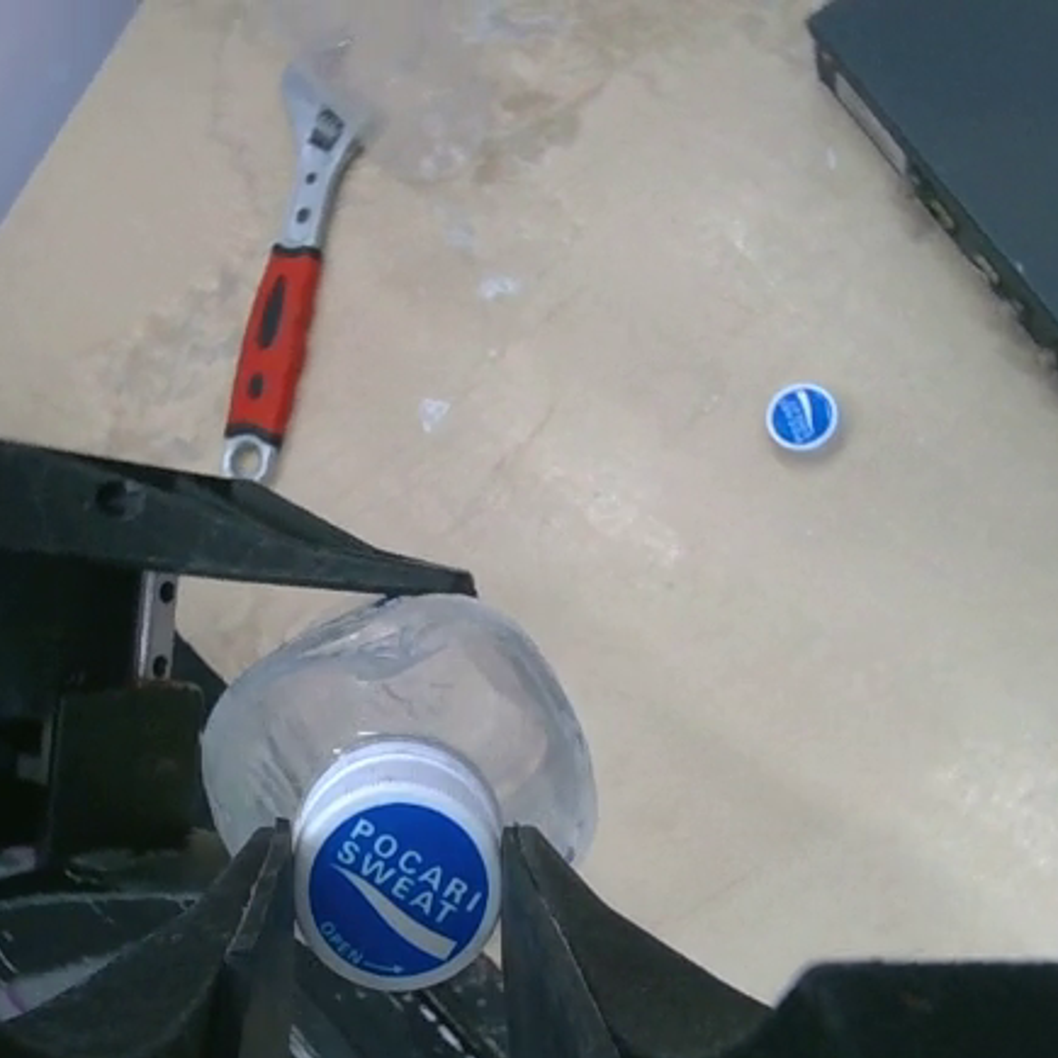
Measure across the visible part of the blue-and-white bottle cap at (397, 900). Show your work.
Real size: about 3.5 cm
Edge pixels: (397, 740), (397, 991)
Apparent size = 991 - 740 = 251 px
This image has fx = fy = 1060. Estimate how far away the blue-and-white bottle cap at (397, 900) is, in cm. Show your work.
Depth = focal length * real size / apparent size = 1060 * 3.5 / 251 = 14.8 cm
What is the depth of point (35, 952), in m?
0.220
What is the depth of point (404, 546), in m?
0.534
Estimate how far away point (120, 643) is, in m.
0.260
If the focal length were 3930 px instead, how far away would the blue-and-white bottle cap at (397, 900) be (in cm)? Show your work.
Depth = focal length * real size / apparent size = 3930 * 3.5 / 251 = 54.8 cm
